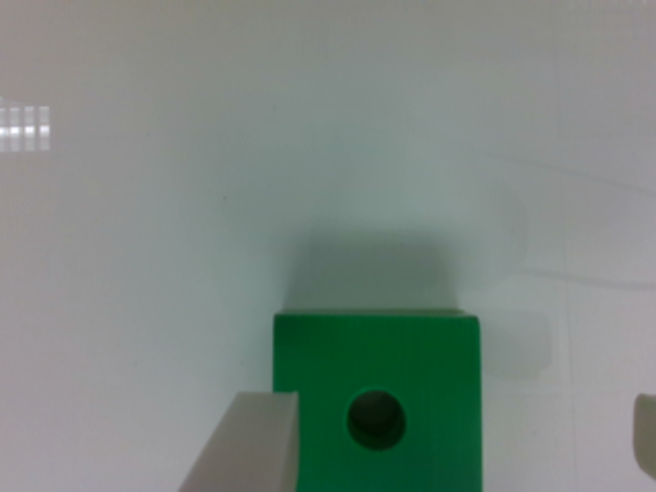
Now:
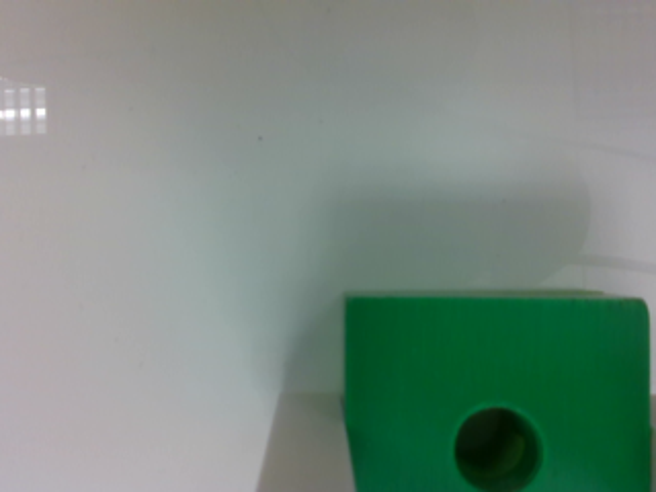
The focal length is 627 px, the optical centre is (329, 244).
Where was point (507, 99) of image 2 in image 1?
[397, 171]
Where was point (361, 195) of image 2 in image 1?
[293, 240]
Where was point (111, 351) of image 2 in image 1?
[110, 353]
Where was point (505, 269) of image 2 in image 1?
[396, 294]
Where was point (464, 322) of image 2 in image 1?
[353, 332]
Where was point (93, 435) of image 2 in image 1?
[96, 414]
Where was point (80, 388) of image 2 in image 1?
[88, 380]
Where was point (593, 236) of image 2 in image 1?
[459, 270]
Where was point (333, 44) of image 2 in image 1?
[272, 131]
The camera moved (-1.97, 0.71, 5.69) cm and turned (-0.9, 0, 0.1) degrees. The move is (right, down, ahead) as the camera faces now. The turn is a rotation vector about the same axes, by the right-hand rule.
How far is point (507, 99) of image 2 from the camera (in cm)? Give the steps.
Match in image 1: (397, 171)
Lens distortion: small
Corrected for the turn = (397, 171) rotated by (0.9, 0, -0.1) degrees = (397, 161)
Shift in x = 397 − 507 = -110 px
Pixels from centre = 397 − 329 = 68 px
Depth = (focal length × move right − pixels from centre × move ahead) / shift = (627 × (-1.97) − 68 × 5.69) / (-110) = (-1235.19 − 386.92) / (-110) = -1622.11 / (-110) = 14.7 cm
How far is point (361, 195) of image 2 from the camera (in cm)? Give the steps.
Match in image 1: (293, 240)
Lens distortion: small
Corrected for the turn = (293, 240) rotated by (0.9, 0, -0.1) degrees = (293, 230)
Shift in x = 293 − 361 = -68 px
Pixels from centre = 293 − 329 = -36 px
Depth = (focal length × move right − pixels from centre × move ahead) / shift = (627 × (-1.97) − (-36) × 5.69) / (-68) = (-1235.19 − (-204.84)) / (-68) = -1030.35 / (-68) = 15.2 cm
